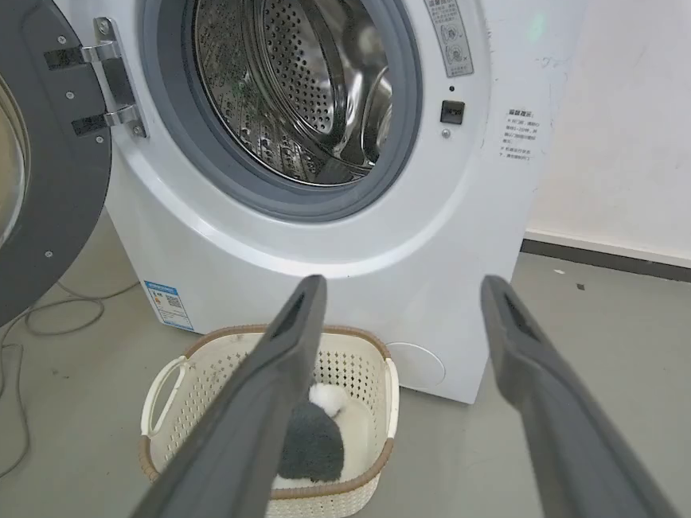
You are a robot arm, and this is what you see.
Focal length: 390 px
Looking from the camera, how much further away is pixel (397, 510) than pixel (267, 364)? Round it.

Pixel (397, 510) sits 0.44 m further back.

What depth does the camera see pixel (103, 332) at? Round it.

Maybe 0.84 m.

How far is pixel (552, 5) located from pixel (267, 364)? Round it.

Just about 0.35 m.

